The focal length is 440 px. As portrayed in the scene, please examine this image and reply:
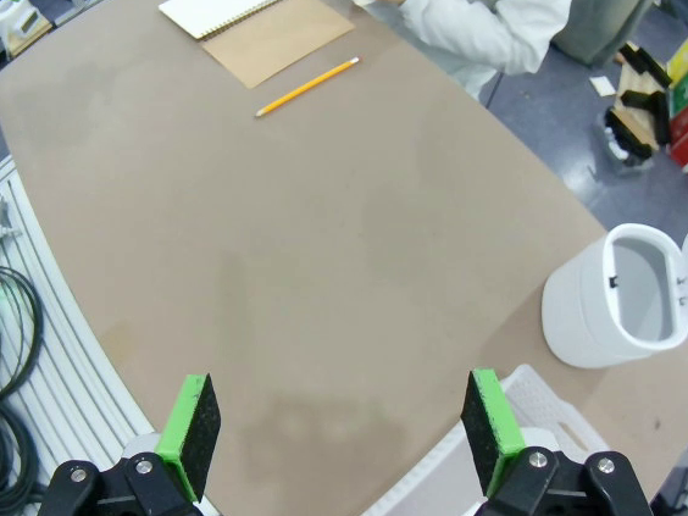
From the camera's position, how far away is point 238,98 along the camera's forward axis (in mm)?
576

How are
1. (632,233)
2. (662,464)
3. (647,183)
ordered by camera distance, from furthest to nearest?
(647,183), (662,464), (632,233)

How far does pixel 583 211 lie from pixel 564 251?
0.08m

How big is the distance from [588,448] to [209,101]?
642 millimetres

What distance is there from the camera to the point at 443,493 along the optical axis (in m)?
0.42

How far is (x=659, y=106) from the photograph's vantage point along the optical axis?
1.75 m

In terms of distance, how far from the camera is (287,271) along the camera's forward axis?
1.631 feet

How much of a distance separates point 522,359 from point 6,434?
761mm

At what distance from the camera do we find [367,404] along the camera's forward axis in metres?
0.45

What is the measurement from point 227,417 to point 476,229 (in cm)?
36.5

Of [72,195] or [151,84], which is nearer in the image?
[72,195]

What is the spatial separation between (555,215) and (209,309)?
0.46 metres

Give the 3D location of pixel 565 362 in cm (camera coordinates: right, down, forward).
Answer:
(26.5, 12.6, 47.6)

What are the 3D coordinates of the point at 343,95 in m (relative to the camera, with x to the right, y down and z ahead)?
(-0.001, -0.225, 0.588)

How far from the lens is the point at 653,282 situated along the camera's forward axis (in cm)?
43.7

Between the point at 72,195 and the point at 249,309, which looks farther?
the point at 72,195

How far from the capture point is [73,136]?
54.2cm

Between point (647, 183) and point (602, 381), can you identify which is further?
point (647, 183)

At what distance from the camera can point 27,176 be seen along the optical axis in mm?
517

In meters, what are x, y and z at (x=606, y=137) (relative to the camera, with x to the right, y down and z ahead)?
(1.150, -0.530, 1.656)

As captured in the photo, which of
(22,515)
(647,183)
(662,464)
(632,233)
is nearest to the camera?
(632,233)

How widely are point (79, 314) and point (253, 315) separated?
1.078ft

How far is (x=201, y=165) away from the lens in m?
0.54
